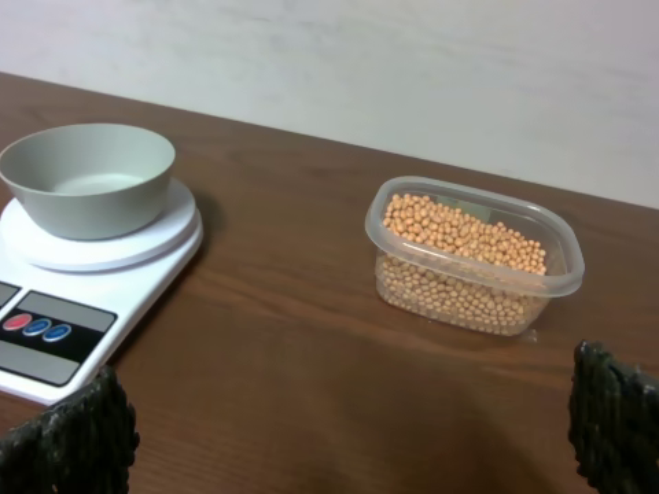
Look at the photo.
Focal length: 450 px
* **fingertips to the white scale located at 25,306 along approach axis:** 6.8 in
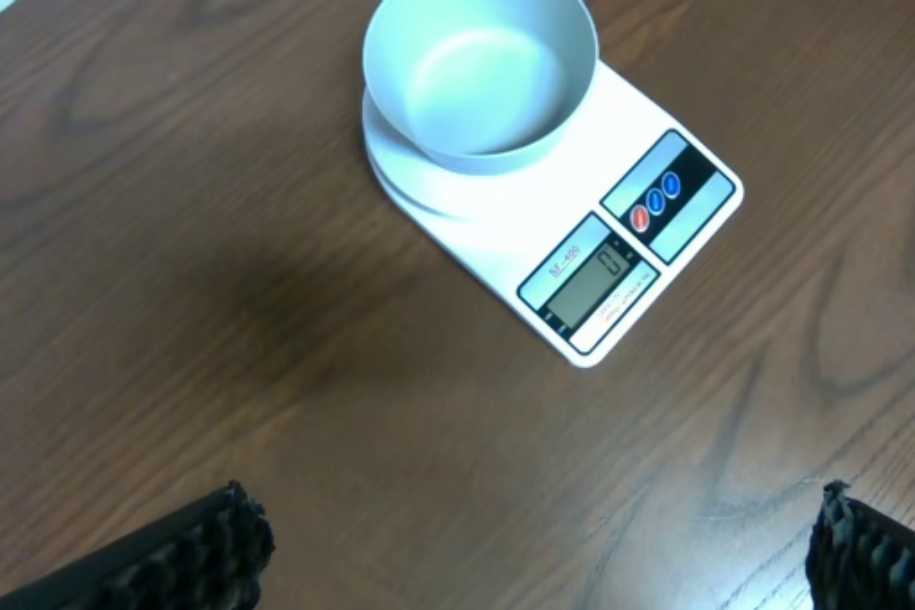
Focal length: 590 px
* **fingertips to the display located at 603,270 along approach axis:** 9.8 in
